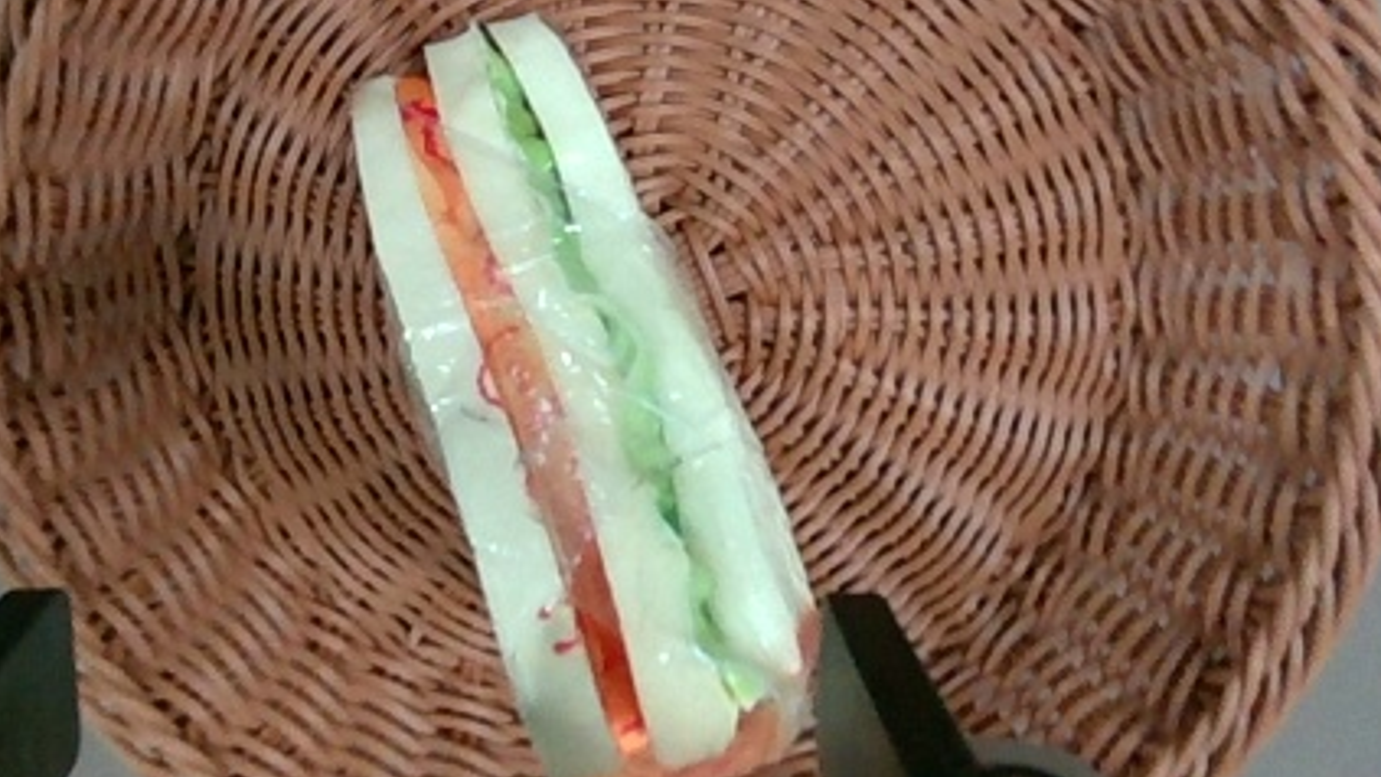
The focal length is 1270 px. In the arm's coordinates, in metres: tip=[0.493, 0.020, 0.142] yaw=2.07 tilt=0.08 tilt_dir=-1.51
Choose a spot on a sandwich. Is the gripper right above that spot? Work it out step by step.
Sandwich: at (576, 422)
Spot straight below the gripper: (496, 485)
Error right in the image ≈ 0.013 m
Error up in the image ≈ 0.009 m
Image right, in the arm's axes = (cos(yaw), sin(yaw)) = (cos(2.07), sin(2.07)) = (-0.479, 0.878)
Image up, in the arm's axes = (-sin(yaw), cos(yaw)) = (-0.878, -0.479)
Move = error right × image right + error up × image up = 0.013 × (-0.479, 0.878) + 0.009 × (-0.878, -0.479) = (-0.014, 0.007) m
Target = tip + move = (0.493, 0.020) + (-0.014, 0.007) = (0.479, 0.027) m
Distance to move = √((-0.014)² + 0.007²) = 0.016 m
Lined up (within 0.02 m)? 0.016 < 0.02, so yes
